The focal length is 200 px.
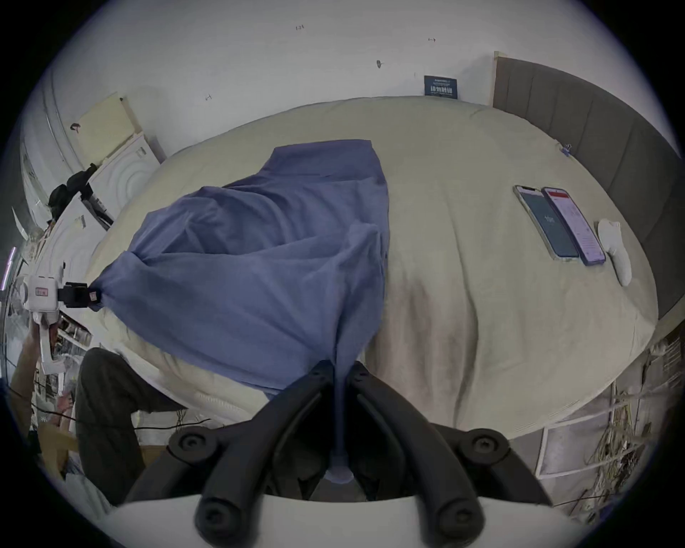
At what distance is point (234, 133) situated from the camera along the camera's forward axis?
2.421 feet

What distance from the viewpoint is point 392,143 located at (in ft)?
1.13

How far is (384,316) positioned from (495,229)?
0.595ft

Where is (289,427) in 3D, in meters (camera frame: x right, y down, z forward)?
(-0.018, 0.052, 0.055)

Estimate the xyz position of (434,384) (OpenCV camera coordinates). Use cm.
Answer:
(7.3, 8.9, 13.7)

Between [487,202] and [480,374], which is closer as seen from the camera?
[480,374]

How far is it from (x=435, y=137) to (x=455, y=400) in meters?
0.47

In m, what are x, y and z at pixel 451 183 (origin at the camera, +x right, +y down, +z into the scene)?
(0.160, -0.134, 0.254)

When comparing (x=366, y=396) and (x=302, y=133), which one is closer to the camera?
(x=366, y=396)

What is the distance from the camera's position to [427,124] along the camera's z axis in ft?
1.30

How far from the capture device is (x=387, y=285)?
18.8 cm

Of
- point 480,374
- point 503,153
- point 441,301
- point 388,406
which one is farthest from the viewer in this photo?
point 503,153

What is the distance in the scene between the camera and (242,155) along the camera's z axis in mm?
454

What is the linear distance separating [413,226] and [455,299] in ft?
0.32

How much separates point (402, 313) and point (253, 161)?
46.1cm

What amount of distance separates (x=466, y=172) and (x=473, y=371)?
29.5cm

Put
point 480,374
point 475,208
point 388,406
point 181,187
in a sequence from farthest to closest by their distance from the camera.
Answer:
1. point 181,187
2. point 475,208
3. point 480,374
4. point 388,406

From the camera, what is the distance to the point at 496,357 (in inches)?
5.25

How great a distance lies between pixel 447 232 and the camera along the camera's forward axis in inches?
8.24

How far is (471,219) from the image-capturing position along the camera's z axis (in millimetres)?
214

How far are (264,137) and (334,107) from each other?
14.10 inches

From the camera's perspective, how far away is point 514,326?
0.14m

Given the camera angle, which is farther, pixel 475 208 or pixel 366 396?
pixel 475 208
